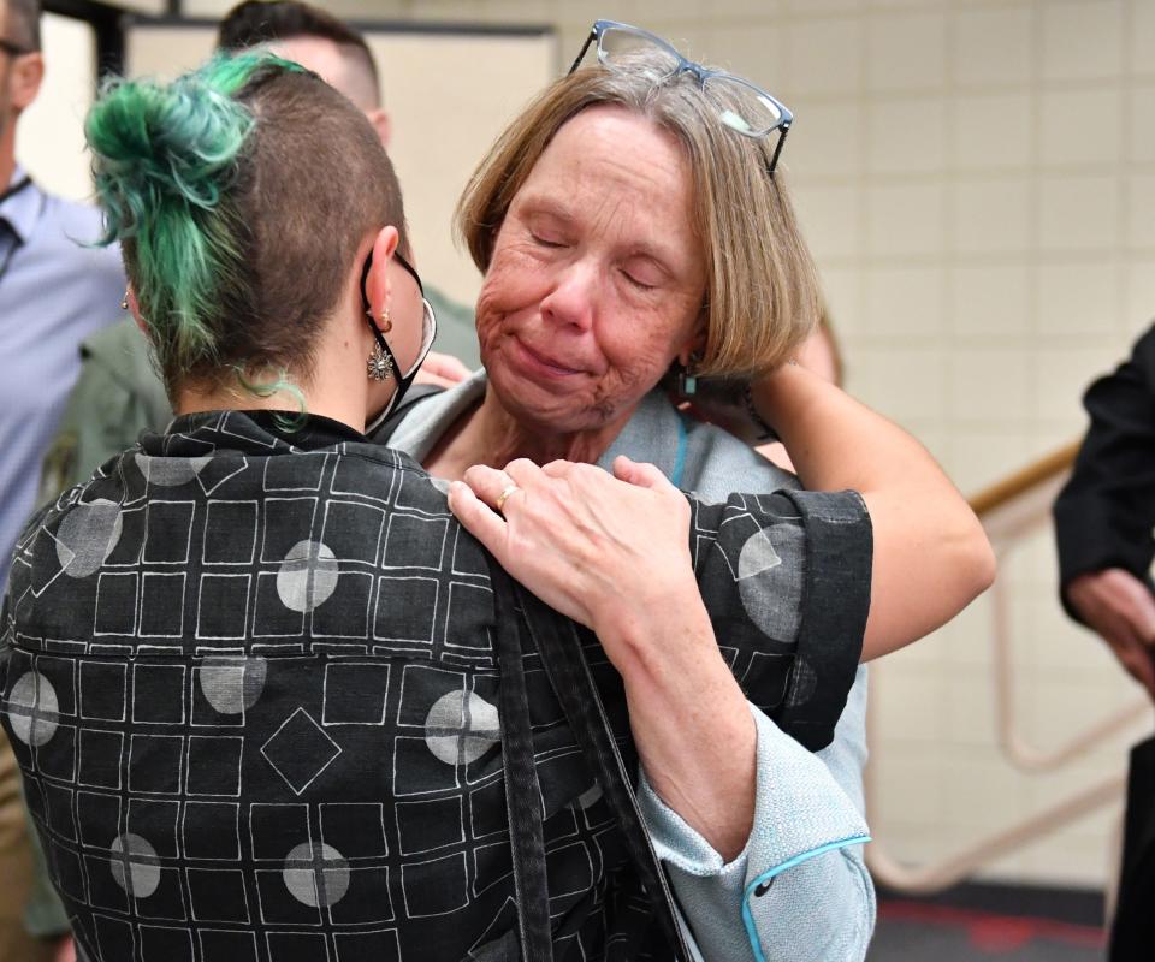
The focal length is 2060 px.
Along the viewing direction, how far away is the olive green jacket near 147,407? Use a full sentence.

The distance from the camera to the olive green jacket near 147,407 is 2.10 m.

How far is the olive green jacket near 147,407 away from the black sleeve near 787,599? Use a full sentence.

In the real scene, the olive green jacket near 147,407 and the black sleeve near 787,599 are separated by 0.99 m, point to point.

How far away does the black sleeve near 787,599 sit from the point where this was shot? Use a full sentence.

The black sleeve near 787,599 sits 1.31 m from the camera.

pixel 1151,613 further from lens than pixel 794,778

yes

how far away is pixel 4,428 from the camera in this shot
Use a full sentence.

Relative to the camera, pixel 4,428 sits at a depth of 2.19 m.

